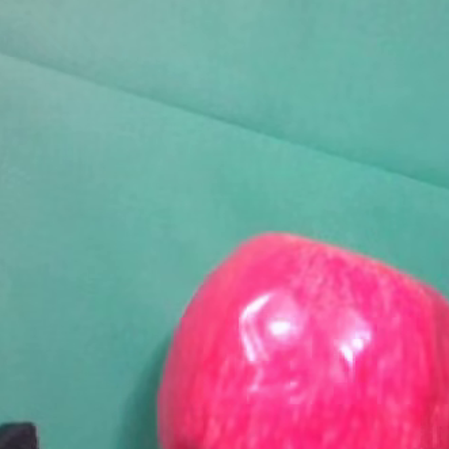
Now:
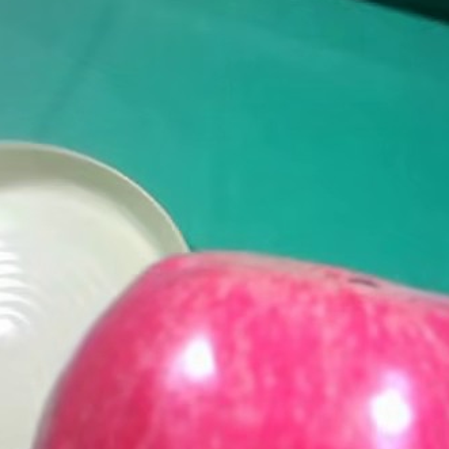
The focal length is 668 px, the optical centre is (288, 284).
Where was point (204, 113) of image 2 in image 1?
out of view
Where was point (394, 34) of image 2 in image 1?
out of view
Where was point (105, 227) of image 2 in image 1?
out of view
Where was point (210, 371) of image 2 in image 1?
moved
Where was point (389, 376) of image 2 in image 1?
moved
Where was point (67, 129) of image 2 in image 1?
out of view
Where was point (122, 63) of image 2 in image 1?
out of view
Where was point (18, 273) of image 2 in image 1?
out of view
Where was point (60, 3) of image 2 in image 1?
out of view
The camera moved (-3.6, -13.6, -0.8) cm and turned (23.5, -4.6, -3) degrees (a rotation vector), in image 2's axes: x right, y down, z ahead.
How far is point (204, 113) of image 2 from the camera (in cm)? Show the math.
In image 1: out of view, so can't triangulate
Depth ≈ 35.6 cm
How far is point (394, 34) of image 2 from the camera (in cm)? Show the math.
In image 1: out of view, so can't triangulate
Depth ≈ 38.3 cm
